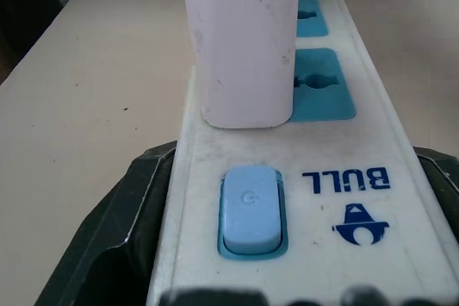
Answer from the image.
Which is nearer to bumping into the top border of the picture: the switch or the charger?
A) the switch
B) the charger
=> B
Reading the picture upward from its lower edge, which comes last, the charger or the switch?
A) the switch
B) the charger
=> B
